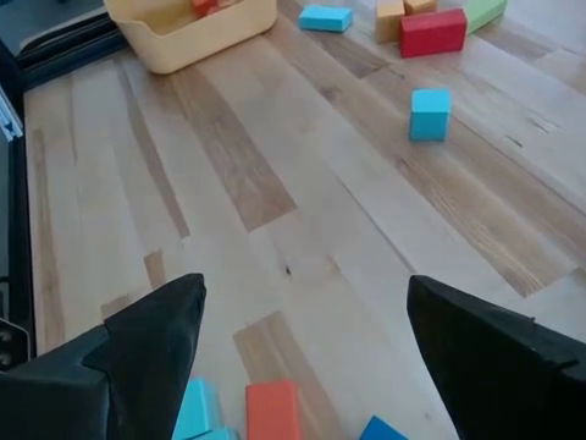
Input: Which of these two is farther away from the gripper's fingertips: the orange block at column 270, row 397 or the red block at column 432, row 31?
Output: The red block
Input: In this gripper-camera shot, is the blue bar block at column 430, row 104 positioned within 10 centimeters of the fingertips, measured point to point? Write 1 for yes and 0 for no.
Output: 0
